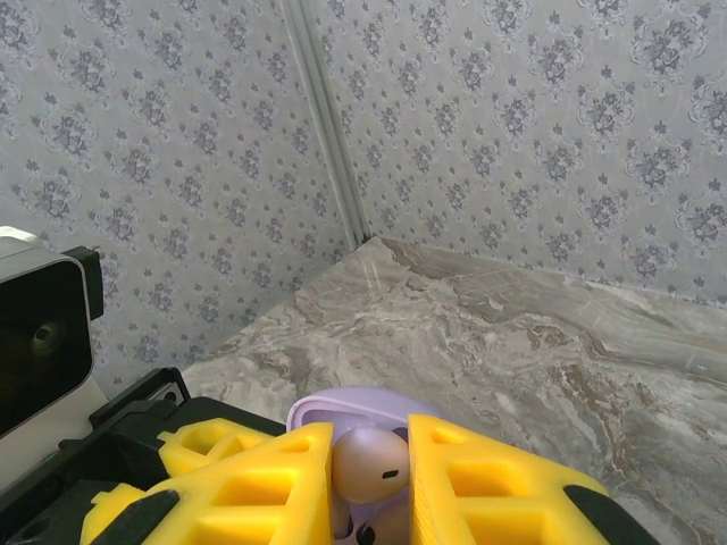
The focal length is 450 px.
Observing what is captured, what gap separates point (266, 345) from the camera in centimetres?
68.5

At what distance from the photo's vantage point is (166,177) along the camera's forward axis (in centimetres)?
67.3

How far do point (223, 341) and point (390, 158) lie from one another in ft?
1.473

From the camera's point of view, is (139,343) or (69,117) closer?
(69,117)

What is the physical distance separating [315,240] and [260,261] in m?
0.132

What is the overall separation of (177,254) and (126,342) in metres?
0.154

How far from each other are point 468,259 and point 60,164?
0.616 meters

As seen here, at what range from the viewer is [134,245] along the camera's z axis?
25.93 inches

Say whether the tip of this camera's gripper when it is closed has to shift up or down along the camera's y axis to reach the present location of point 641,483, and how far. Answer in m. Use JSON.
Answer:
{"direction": "down", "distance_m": 0.146}

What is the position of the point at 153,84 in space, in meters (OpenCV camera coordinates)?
(-0.304, -0.272, 0.634)

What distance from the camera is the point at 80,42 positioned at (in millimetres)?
564

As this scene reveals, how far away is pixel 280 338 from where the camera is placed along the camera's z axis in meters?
0.692

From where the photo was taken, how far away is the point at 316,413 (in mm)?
110

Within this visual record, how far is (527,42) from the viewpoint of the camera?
548mm

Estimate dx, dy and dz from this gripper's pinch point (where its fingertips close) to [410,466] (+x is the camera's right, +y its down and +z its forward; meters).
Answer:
(0.008, 0.003, -0.006)

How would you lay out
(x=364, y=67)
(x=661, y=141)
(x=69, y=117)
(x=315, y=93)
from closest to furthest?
(x=661, y=141), (x=69, y=117), (x=364, y=67), (x=315, y=93)

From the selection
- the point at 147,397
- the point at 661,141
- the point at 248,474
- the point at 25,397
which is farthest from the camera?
the point at 661,141

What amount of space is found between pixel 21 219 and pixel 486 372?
611mm

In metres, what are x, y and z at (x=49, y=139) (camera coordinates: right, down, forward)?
(-0.403, -0.171, 0.561)

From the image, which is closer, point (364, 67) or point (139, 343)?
point (139, 343)

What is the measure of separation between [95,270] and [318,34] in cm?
76.5

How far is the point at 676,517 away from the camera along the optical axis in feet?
1.152

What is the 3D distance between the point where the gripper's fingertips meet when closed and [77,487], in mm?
85

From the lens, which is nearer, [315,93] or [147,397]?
[147,397]

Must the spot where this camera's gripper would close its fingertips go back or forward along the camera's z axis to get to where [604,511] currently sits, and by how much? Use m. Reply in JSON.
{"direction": "back", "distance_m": 0.036}

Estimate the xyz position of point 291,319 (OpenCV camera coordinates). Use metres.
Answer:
(-0.121, 0.077, 0.731)

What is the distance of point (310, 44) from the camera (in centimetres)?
78.2
